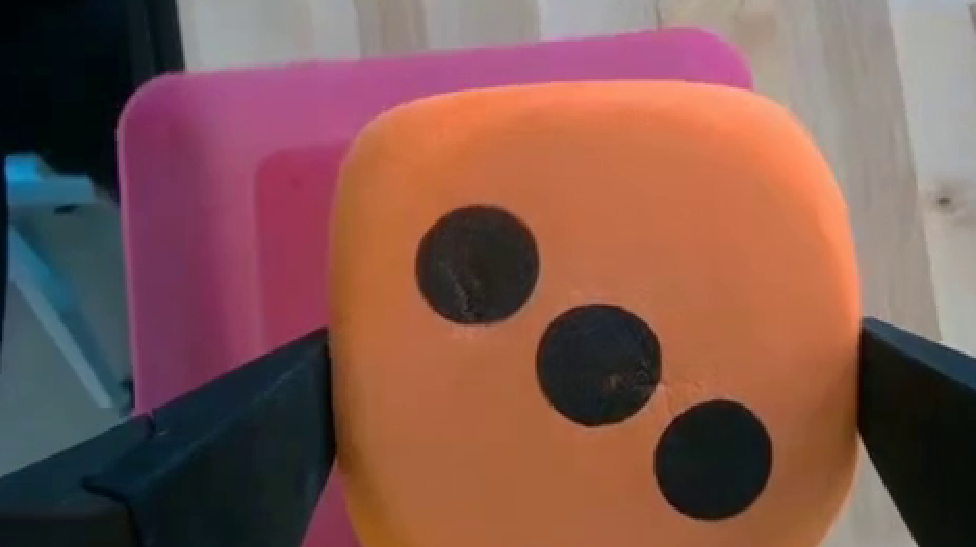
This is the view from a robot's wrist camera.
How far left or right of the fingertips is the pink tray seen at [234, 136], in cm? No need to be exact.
11 centimetres left to line up with the pink tray seen at [234, 136].
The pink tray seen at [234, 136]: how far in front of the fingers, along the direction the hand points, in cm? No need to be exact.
Approx. 12 centimetres.
